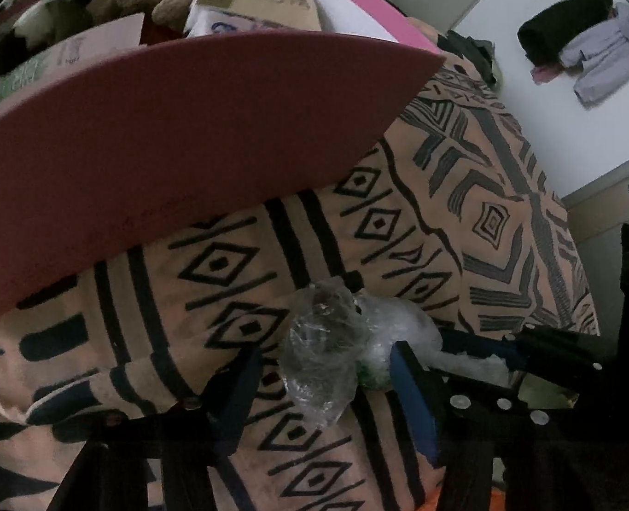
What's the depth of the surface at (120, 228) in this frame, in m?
0.10 metres
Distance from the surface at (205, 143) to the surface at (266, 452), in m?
0.14 metres
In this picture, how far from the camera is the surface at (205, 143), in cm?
9 centimetres
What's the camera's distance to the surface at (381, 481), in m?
0.13 metres
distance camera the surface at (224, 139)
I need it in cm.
9 centimetres
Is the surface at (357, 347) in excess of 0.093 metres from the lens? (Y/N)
Y
